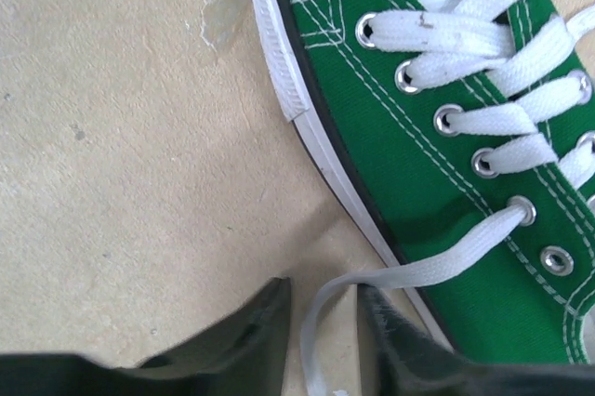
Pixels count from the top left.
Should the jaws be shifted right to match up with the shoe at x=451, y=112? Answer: Yep.
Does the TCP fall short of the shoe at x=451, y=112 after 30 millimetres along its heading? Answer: Nope.
